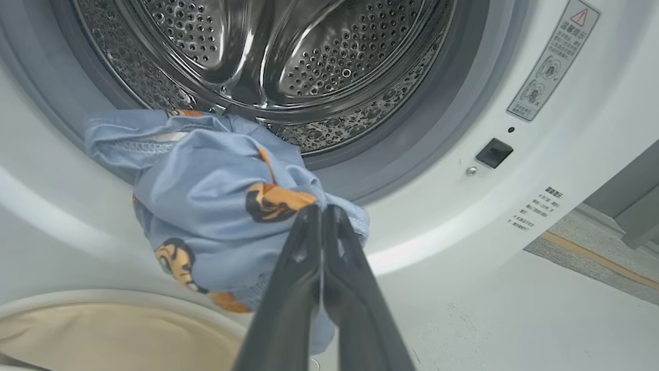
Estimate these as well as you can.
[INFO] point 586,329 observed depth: 112.4 cm
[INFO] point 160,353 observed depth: 38.9 cm
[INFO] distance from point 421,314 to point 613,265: 139.1 cm
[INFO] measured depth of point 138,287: 35.5 cm
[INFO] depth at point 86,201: 30.7 cm
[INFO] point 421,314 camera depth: 42.6 cm
